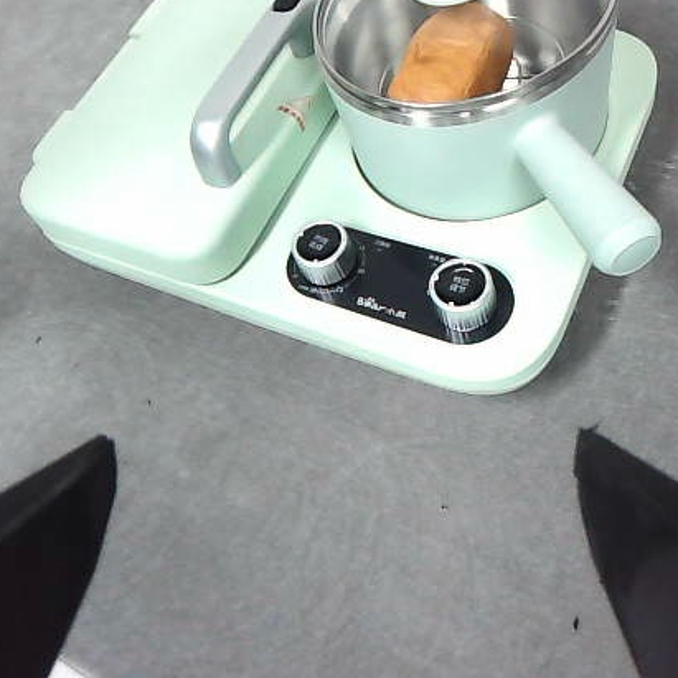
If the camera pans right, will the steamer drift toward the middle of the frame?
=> yes
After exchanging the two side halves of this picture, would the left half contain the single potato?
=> yes
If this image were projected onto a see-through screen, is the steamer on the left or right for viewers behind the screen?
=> left
